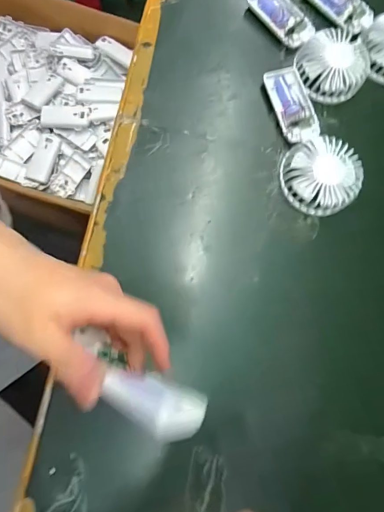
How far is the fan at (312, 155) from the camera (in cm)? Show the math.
Endpoints: (293, 67), (319, 218)
Physical size: about 18.4 cm
Size in pixels = sqrt((319 - 293)^2 + (218 - 67)^2) = 153 px
Focal length: about 340 px
Depth = focal length * physical size / size in pixels = 340 * 18.4 / 153 = 40.9 cm
